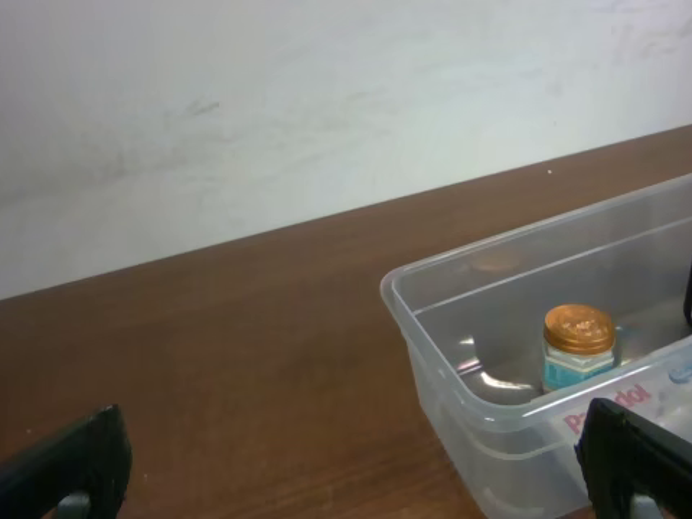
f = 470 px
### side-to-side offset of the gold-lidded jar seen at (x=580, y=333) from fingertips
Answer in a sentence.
Centering the tool tip on the gold-lidded jar seen at (x=580, y=333) calls for a sideways translation of 13.3 cm to the right.

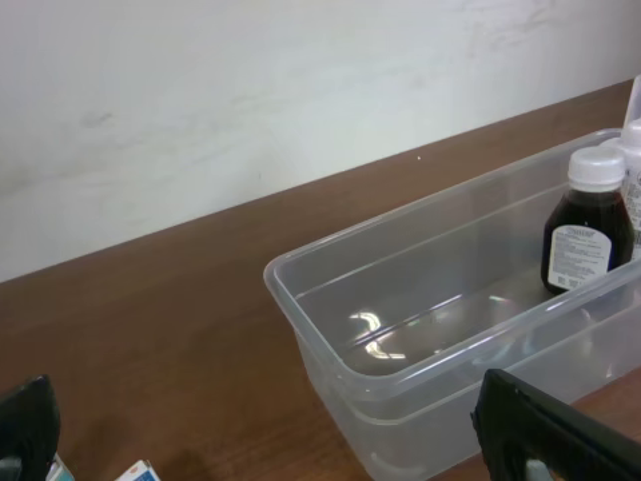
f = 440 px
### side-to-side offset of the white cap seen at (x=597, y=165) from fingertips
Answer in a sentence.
Centering the tool tip on the white cap seen at (x=597, y=165) calls for a sideways translation of 21.1 cm to the right.

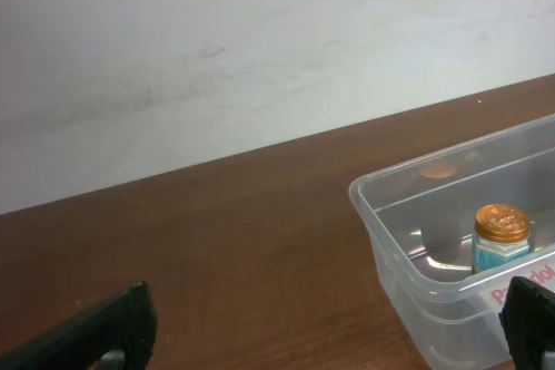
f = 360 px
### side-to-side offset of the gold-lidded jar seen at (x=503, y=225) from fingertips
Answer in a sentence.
Centering the tool tip on the gold-lidded jar seen at (x=503, y=225) calls for a sideways translation of 13.3 cm to the right.

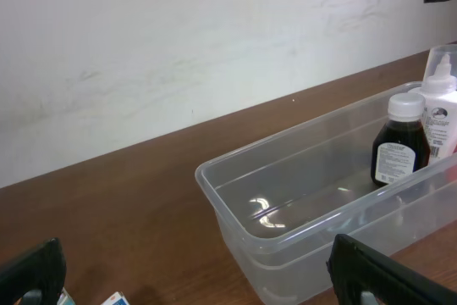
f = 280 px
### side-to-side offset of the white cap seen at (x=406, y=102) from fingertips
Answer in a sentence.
Centering the tool tip on the white cap seen at (x=406, y=102) calls for a sideways translation of 21.1 cm to the right.

